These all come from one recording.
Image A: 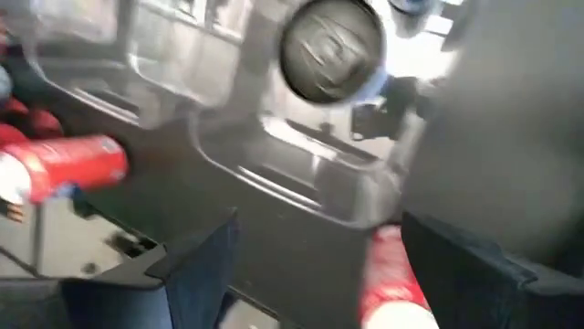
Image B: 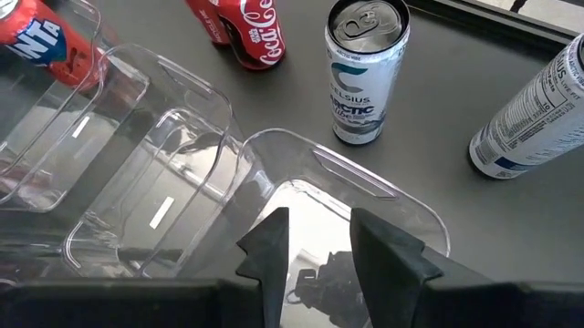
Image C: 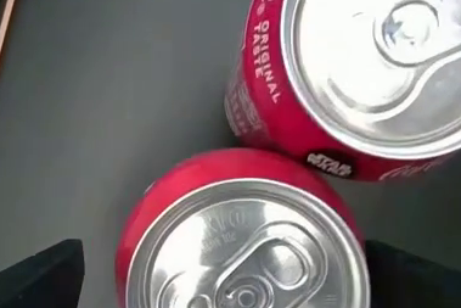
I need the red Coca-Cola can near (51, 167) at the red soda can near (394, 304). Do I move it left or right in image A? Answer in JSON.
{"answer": "right"}

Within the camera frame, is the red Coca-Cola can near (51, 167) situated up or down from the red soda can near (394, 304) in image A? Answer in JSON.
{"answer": "up"}

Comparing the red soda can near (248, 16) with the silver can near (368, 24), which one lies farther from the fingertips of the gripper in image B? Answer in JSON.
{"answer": "red soda can"}

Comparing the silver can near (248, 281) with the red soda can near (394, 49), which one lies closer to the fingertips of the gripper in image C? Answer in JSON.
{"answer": "silver can"}

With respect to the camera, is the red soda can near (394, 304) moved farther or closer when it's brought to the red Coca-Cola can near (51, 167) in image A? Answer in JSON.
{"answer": "farther"}

